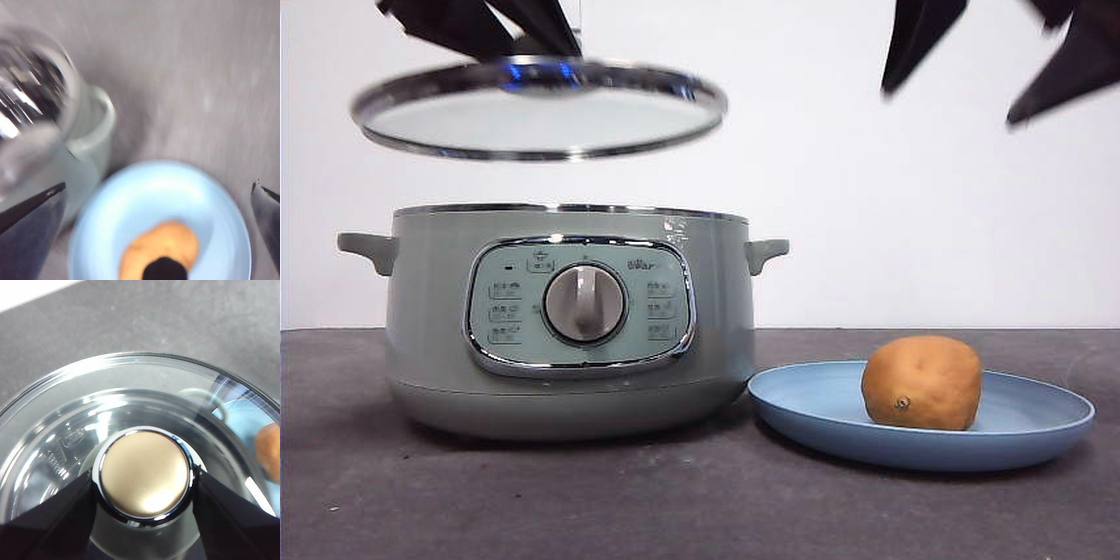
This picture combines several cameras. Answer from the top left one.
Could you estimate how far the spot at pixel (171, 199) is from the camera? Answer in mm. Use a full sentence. From the lens, the spot at pixel (171, 199) is about 330 millimeters away.
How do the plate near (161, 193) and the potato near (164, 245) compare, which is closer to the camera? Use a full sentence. Of the plate near (161, 193) and the potato near (164, 245), the lower depth value goes to the potato.
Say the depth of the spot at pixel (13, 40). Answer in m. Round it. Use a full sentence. The distance from the camera to the spot at pixel (13, 40) is 0.32 meters.
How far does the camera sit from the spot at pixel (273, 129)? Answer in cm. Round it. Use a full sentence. From the lens, the spot at pixel (273, 129) is about 36 centimeters away.
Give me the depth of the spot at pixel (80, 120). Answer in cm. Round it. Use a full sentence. The spot at pixel (80, 120) appears at a camera distance of 26 centimeters.
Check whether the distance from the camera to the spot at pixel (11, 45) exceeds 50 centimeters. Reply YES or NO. NO
